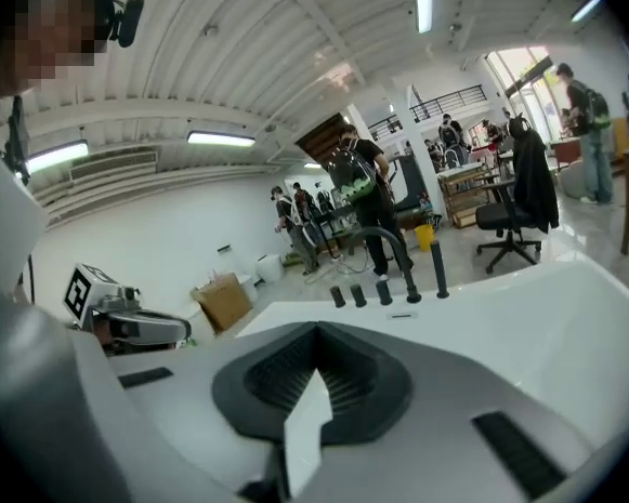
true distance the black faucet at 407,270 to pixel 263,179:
4.41 m.
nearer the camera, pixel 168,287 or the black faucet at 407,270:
The black faucet at 407,270.
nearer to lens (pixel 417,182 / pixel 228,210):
Pixel 417,182.
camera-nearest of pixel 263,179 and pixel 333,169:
Pixel 333,169.
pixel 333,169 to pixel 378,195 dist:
0.46 m.
